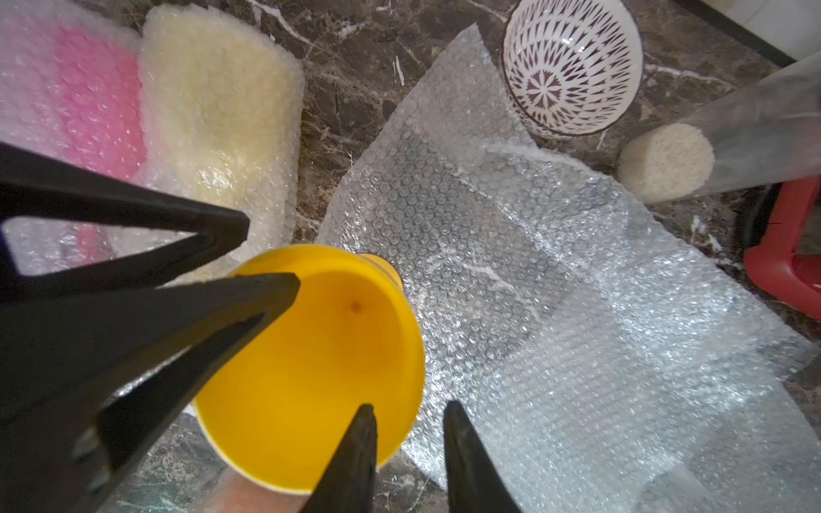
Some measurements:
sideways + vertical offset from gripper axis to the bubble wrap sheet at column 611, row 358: right: 7.7 in / down: 4.8 in
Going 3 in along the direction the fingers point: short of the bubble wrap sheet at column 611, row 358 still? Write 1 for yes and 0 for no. 1
